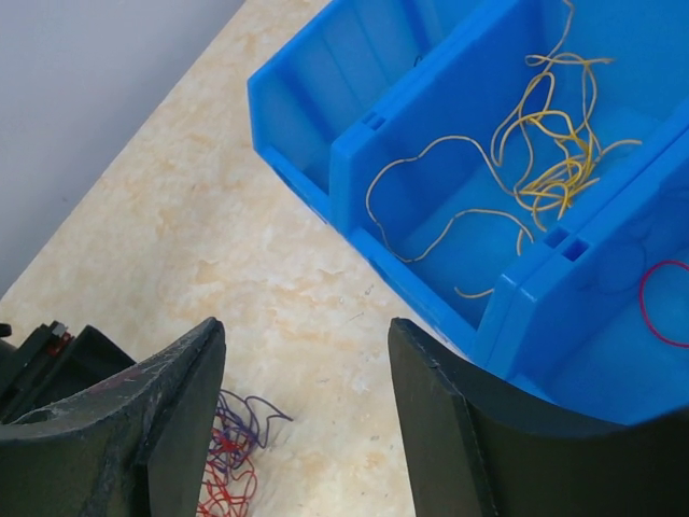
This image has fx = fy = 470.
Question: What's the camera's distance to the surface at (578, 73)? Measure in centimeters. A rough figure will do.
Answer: 36 centimeters.

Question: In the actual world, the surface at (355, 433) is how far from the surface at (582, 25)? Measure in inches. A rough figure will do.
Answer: Straight line: 13 inches.

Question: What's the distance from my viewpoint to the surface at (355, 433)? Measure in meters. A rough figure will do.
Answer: Estimated at 0.34 meters.

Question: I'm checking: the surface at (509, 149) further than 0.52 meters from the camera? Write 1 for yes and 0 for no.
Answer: 0

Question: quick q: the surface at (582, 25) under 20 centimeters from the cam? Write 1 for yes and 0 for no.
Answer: 0

